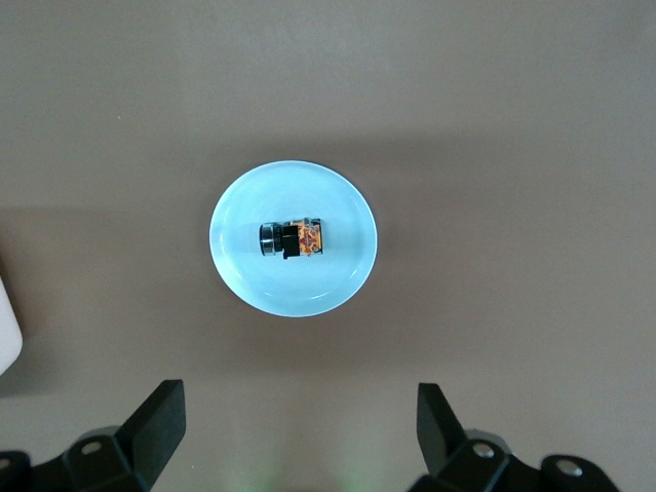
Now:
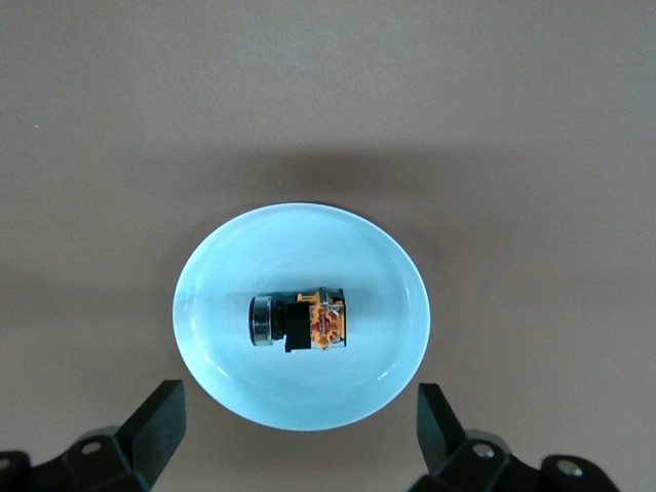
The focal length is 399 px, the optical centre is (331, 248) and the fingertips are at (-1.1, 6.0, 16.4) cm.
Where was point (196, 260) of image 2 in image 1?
[223, 201]
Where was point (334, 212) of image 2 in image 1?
[313, 166]
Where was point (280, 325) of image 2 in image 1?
[280, 241]
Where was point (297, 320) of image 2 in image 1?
[290, 236]
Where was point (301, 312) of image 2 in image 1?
[292, 232]
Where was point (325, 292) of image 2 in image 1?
[309, 219]
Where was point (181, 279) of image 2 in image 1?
[214, 215]
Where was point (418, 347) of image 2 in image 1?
[370, 256]
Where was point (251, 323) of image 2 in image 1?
[261, 240]
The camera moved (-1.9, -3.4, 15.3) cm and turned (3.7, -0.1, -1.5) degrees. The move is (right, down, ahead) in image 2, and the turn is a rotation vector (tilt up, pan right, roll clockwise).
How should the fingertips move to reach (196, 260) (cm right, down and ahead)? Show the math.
Same point in image 1: (223, 201)
Lens distortion: small
With the camera's turn undone = (223, 201) rotated by (-3.7, 0.1, 1.5) degrees = (225, 224)
Shift in y = 224 - 260 = -36 px
Pixels from centre = 224 - 248 = -24 px
Depth = (focal length * move down - pixels from centre * move ahead) / shift = (399 * (-3.4) - (-24) * 15.3) / (-36) = (-1356.6 - (-367.2)) / (-36) = -989.4 / (-36) = 27.5 cm
Right of the camera = (x - centre x) * depth / focal length = (196 - 331) * 27.5 / 399 = -9.3 cm
Down from the camera = (y - centre y) * depth / focal length = (260 - 248) * 27.5 / 399 = 0.8 cm
Offset = (right, down, depth) - fingertips = (-9.3, 0.8, 27.5) - (-1.1, 6.0, 16.4) = (-8.2, -5.2, 11.1) cm
Between the fingers? no
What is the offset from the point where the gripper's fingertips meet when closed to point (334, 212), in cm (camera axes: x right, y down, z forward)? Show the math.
Same point in image 1: (313, 166)
Lens distortion: small
With the camera's turn undone = (313, 166) rotated by (-3.7, 0.1, 1.5) degrees = (316, 192)
Shift in y = 192 - 212 = -20 px
Pixels from centre = 192 - 248 = -56 px
Depth = (focal length * move down - pixels from centre * move ahead) / shift = (399 * (-3.4) - (-56) * 15.3) / (-20) = (-1356.6 - (-856.8)) / (-20) = -499.8 / (-20) = 25.0 cm
Right of the camera = (x - centre x) * depth / focal length = (334 - 331) * 25.0 / 399 = 0.2 cm
Down from the camera = (y - centre y) * depth / focal length = (212 - 248) * 25.0 / 399 = -2.3 cm
Offset = (right, down, depth) - fingertips = (0.2, -2.3, 25.0) - (-1.1, 6.0, 16.4) = (1.3, -8.3, 8.6) cm
Between the fingers? no
